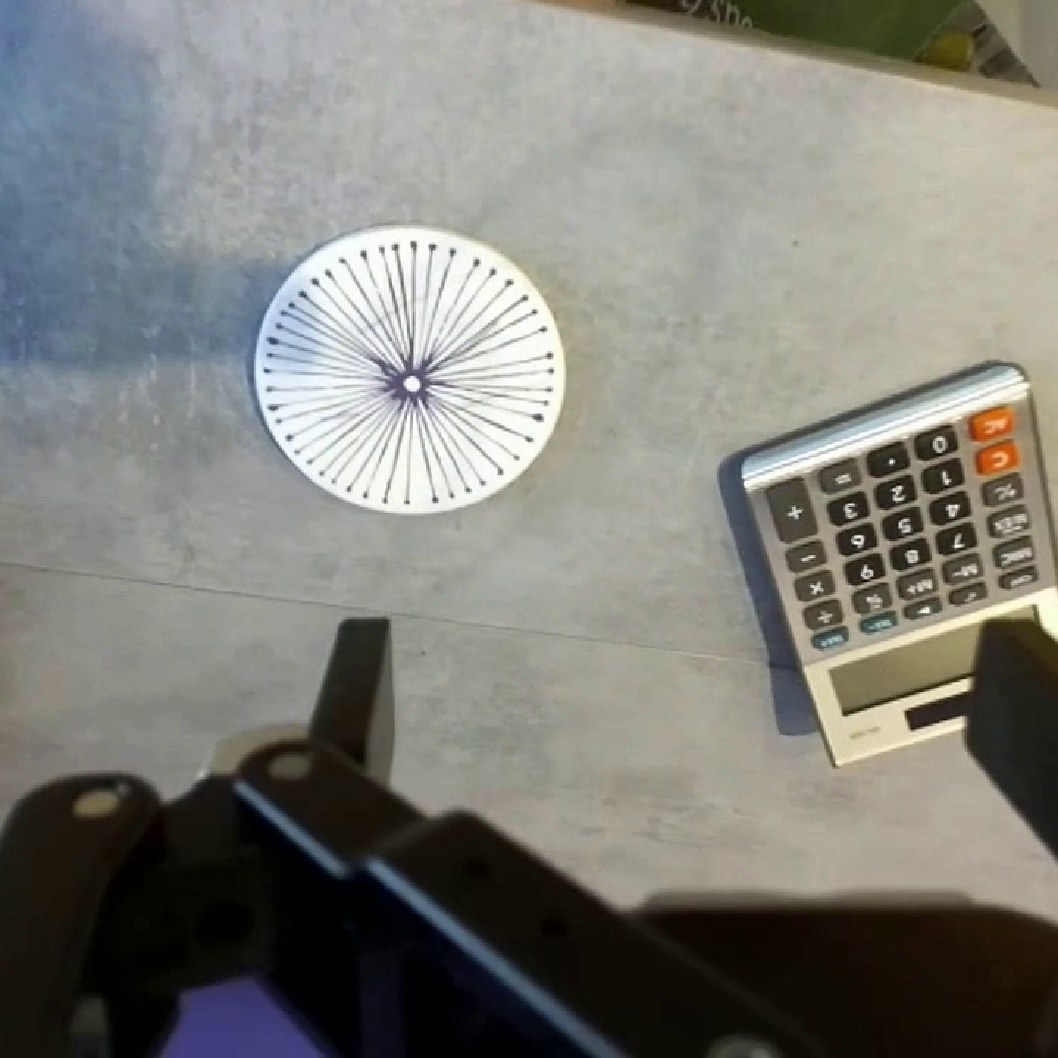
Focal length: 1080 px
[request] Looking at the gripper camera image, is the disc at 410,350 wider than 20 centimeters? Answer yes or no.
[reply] no
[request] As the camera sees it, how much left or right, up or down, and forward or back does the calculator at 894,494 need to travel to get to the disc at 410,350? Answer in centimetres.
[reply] left 17.1 centimeters, up 4.7 centimeters, back 2.6 centimeters
